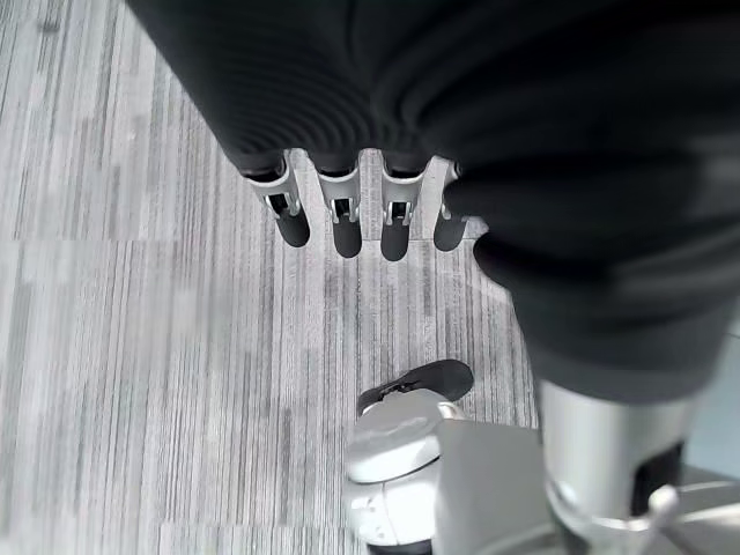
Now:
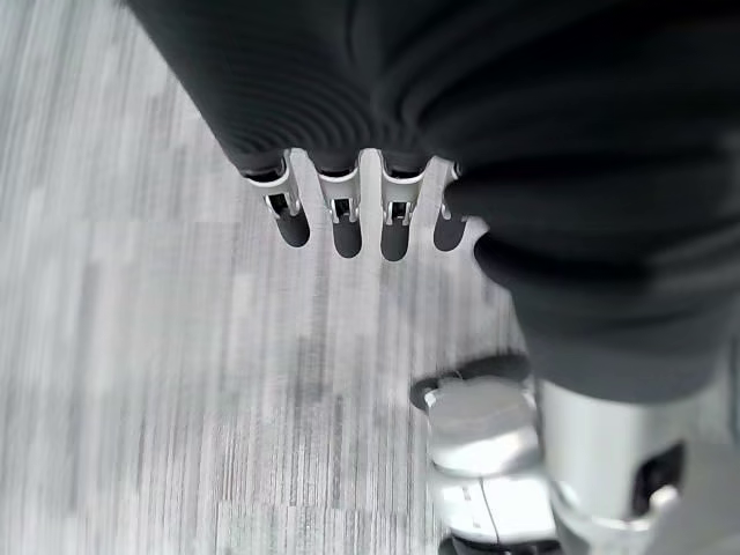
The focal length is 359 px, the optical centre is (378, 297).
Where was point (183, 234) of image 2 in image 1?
[124, 248]
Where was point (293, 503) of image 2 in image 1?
[239, 522]
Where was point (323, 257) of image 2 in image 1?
[269, 271]
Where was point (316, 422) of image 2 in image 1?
[263, 438]
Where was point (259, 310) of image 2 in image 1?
[204, 325]
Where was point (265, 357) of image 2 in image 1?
[210, 374]
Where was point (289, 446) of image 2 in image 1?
[235, 464]
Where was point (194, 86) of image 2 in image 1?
on the gripper
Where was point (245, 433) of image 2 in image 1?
[189, 452]
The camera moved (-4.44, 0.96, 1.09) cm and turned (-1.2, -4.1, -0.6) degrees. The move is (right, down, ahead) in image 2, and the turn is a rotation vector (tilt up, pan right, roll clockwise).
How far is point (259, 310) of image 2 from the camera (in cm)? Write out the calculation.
Same point in image 1: (204, 325)
Lens distortion: small
With the camera's turn undone = (204, 325) rotated by (1.2, 4.1, 0.6) degrees = (235, 315)
Parallax in x = 235 - 259 = -24 px
Pixels from centre = 235 - 378 = -143 px
Depth = (focal length * move right - pixels from centre * move ahead) / parallax = (359 * (-4.44) - (-143) * 1.09) / (-24) = (-1593.96 - (-155.87)) / (-24) = -1438.09 / (-24) = 59.9 cm
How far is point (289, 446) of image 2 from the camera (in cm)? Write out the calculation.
Same point in image 1: (235, 464)
Lens distortion: small
With the camera's turn undone = (235, 464) rotated by (1.2, 4.1, 0.6) degrees = (264, 450)
Parallax in x = 264 - 289 = -25 px
Pixels from centre = 264 - 378 = -114 px
Depth = (focal length * move right - pixels from centre * move ahead) / parallax = (359 * (-4.44) - (-114) * 1.09) / (-25) = (-1593.96 - (-124.26)) / (-25) = -1469.7 / (-25) = 58.8 cm
